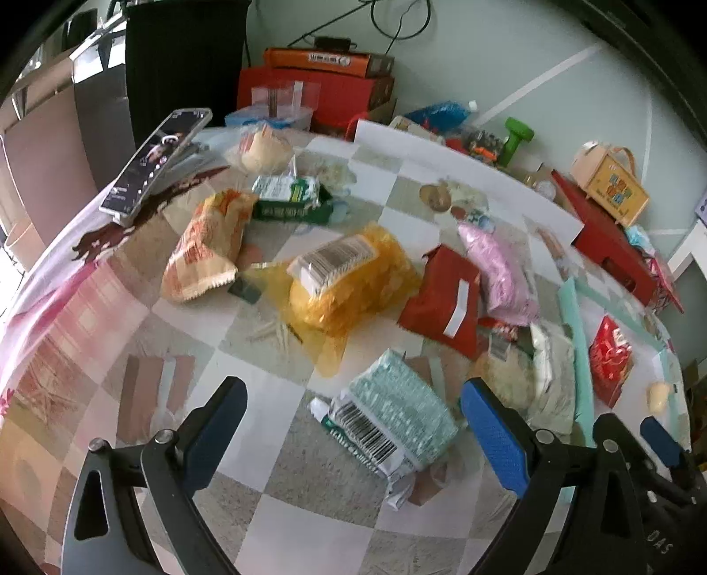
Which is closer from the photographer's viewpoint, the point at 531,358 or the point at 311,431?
the point at 311,431

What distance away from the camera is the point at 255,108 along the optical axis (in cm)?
37.3

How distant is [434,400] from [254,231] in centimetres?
18.9

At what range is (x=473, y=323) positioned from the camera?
172mm

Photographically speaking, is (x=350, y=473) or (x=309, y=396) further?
(x=309, y=396)

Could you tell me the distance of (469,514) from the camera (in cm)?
11.7

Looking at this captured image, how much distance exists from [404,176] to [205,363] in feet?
0.95

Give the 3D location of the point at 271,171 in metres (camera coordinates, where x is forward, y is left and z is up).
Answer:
(0.245, 0.082, 0.135)

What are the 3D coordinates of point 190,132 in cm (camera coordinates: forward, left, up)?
(22.1, 18.3, 19.5)

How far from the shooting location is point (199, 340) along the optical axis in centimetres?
15.4

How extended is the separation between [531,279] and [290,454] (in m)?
0.29

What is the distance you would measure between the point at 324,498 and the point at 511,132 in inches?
28.22

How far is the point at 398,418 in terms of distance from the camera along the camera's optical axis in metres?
0.12

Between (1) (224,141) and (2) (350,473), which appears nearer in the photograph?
(2) (350,473)

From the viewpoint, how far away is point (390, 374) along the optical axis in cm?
13.8

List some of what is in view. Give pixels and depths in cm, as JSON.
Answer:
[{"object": "pink pack", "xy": [499, 270], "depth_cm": 19.7}, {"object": "teal-patterned pack", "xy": [397, 418], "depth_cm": 12.3}, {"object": "stand", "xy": [193, 150], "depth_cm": 26.6}, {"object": "yellow bag", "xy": [354, 278], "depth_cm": 14.5}, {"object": "green box", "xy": [292, 208], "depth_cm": 21.6}, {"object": "orange bag", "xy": [208, 245], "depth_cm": 14.9}]

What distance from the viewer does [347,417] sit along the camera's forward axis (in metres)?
0.12

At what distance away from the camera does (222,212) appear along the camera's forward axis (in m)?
0.17
